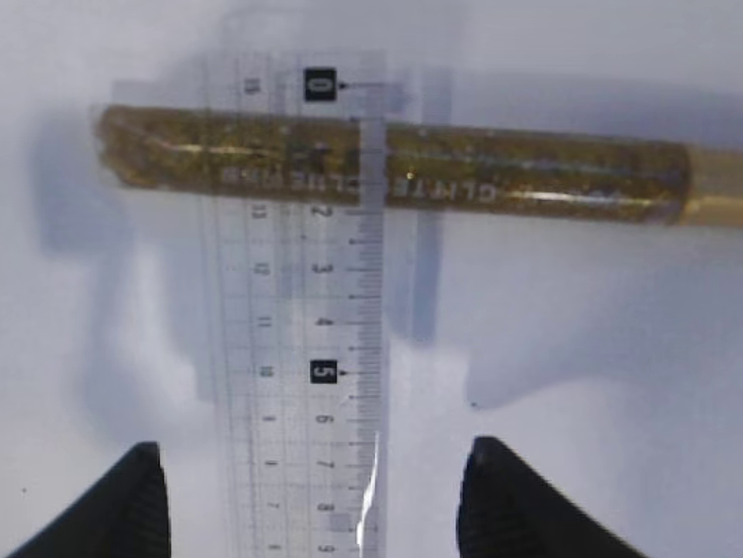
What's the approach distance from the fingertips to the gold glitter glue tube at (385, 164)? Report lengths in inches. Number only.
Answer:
0.7
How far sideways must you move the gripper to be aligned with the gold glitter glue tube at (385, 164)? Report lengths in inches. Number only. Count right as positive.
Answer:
0.5
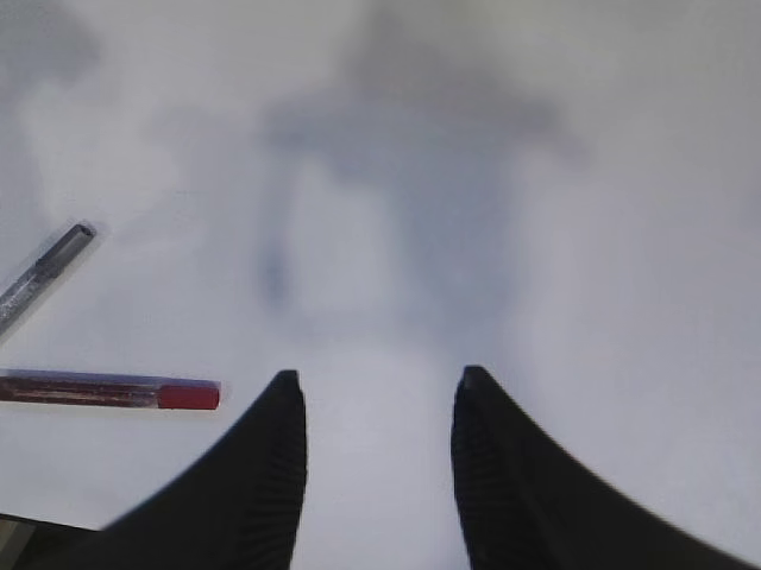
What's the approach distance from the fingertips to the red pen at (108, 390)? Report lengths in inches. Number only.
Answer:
7.3
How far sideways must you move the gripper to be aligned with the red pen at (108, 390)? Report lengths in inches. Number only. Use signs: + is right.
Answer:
-6.0
